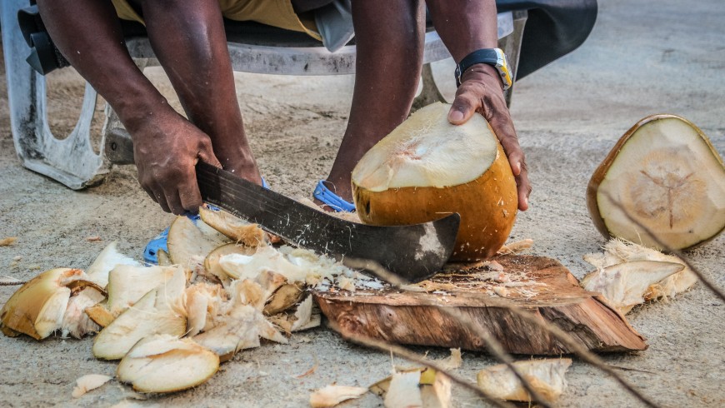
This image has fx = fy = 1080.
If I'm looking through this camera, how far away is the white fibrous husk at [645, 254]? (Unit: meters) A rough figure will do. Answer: 1.5 m
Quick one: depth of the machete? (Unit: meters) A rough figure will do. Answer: 1.3 m
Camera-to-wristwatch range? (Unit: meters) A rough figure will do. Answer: 1.5 m
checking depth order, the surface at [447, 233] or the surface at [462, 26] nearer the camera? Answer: The surface at [447, 233]
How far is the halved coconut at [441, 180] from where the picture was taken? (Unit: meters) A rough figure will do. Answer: 1.3 m
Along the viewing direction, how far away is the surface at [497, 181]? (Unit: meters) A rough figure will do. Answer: 1.3 m
